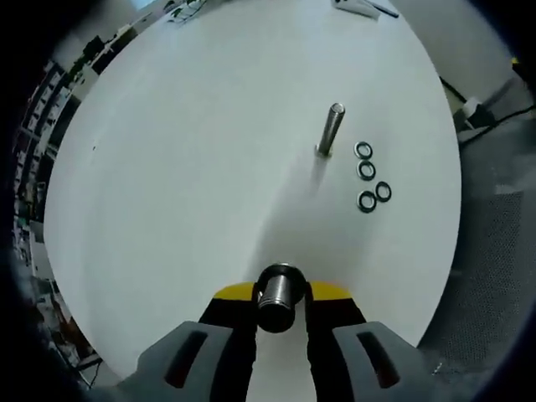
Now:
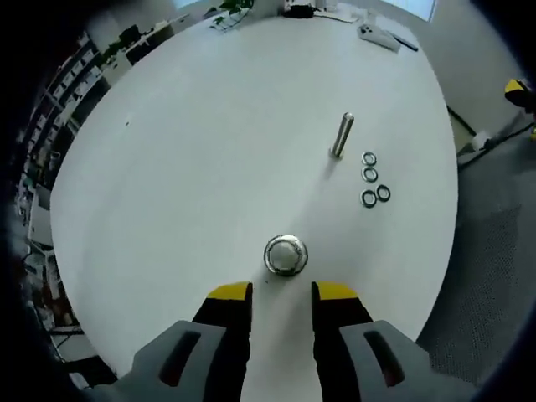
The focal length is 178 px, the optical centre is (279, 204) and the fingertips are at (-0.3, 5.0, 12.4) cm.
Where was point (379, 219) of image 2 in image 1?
[380, 222]
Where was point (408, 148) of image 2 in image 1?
[405, 133]
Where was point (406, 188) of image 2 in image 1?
[407, 183]
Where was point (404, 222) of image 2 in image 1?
[407, 221]
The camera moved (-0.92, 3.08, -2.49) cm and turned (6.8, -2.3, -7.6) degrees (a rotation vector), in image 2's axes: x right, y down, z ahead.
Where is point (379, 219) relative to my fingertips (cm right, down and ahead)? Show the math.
In image 1: (380, 222)
Lens distortion: large, but it mostly cancels out here
With the camera's turn undone = (380, 222) rotated by (-6.8, 2.3, 7.6) degrees = (387, 259)
Parallax in y = 259 − 219 = 40 px
Pixels from centre = 259 − 204 = 55 px
Depth = (focal length × move down − pixels from centre × move ahead) ÷ parallax = (178 × 3.08 − 55 × (-2.49)) ÷ 40 = (548.24 − (-136.95)) ÷ 40 = 685.19 ÷ 40 = 17.1 cm
Right of the camera ≈ 10.9 cm
Down from the camera ≈ 1.6 cm
Offset = (right, down, depth) − fingertips = (10.9, 1.6, 17.1) − (-0.3, 5.0, 12.4) = (11.2, -3.4, 4.7) cm
Would closing now pinch that exact spot? no
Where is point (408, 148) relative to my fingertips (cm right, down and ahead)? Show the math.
In image 1: (405, 133)
Lens distortion: large, but it mostly cancels out here
With the camera's turn undone = (405, 133) rotated by (-6.8, 2.3, 7.6) degrees = (418, 172)
Parallax in y = 172 − 148 = 24 px
Pixels from centre = 172 − 204 = -32 px
Depth = (focal length × move down − pixels from centre × move ahead) ÷ parallax = (178 × 3.08 − (-32) × (-2.49)) ÷ 24 = (548.24 − 79.68) ÷ 24 = 468.56 ÷ 24 = 19.5 cm
Right of the camera ≈ 18.3 cm
Down from the camera ≈ -7.9 cm
Offset = (right, down, depth) − fingertips = (18.3, -7.9, 19.5) − (-0.3, 5.0, 12.4) = (18.6, -12.9, 7.1) cm
Would closing now pinch that exact spot? no
